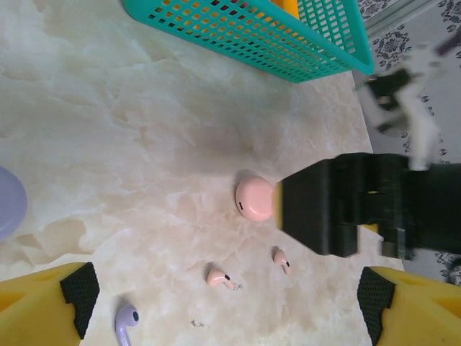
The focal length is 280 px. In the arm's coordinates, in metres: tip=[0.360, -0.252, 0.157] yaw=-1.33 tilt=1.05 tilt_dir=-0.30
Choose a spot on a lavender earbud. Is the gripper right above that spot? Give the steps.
Lavender earbud: pixel (127, 318)
Spot straight below the gripper: (88, 282)
Error right in the image ≈ 0.026 m
Error up in the image ≈ -0.023 m
Image right, in the arm's axes = (cos(yaw), sin(yaw)) = (cos(-1.33), sin(-1.33)) = (0.238, -0.971)
Image up, in the arm's axes = (-sin(yaw), cos(yaw)) = (0.971, 0.238)
Move = error right × image right + error up × image up = 0.026 × (0.238, -0.971) + (-0.023) × (0.971, 0.238) = (-0.016, -0.031) m
Goal = tip + move = (0.360, -0.252) + (-0.016, -0.031) = (0.344, -0.283) m
Distance to move = √((-0.016)² + (-0.031)²) = 0.035 m
Lined up (within 0.02 m)? 0.035 ≥ 0.02, so no
